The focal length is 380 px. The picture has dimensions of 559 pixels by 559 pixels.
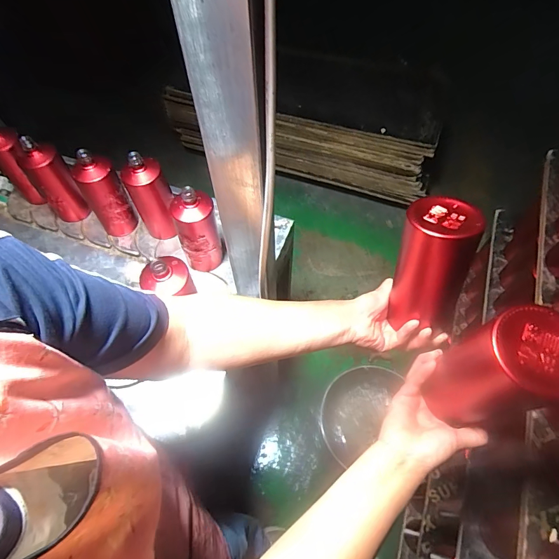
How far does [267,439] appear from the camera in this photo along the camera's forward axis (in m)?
1.315

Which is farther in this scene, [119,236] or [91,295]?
[119,236]

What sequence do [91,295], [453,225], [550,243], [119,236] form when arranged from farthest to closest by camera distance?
[119,236] → [550,243] → [453,225] → [91,295]

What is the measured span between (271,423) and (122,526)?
3.711 feet

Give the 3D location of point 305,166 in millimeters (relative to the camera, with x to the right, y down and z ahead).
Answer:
(122, -521, 1738)

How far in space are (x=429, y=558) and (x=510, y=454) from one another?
33.9 centimetres

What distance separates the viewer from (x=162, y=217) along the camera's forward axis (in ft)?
2.749

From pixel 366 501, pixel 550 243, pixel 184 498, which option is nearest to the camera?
pixel 366 501

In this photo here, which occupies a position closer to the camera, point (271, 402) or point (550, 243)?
point (550, 243)

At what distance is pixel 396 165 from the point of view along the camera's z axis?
157.4cm

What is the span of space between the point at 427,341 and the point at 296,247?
126.1cm

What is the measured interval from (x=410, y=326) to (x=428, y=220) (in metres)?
0.142

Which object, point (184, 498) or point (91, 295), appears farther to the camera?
point (184, 498)

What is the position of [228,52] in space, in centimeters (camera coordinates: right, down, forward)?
(-3.6, -16.2, 26.8)

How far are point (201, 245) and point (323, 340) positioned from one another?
1.271 ft

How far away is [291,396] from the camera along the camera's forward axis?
1.400 m

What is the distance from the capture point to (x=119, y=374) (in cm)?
39.4

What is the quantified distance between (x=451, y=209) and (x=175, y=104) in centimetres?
164.0

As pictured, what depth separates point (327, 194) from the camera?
1.889 meters

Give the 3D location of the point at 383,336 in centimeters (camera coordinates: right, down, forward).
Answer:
(14.1, 7.8, 50.9)

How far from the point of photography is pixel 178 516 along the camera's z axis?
51.0 centimetres

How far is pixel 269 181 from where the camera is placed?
36.7 cm

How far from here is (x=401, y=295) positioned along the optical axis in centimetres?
50.6
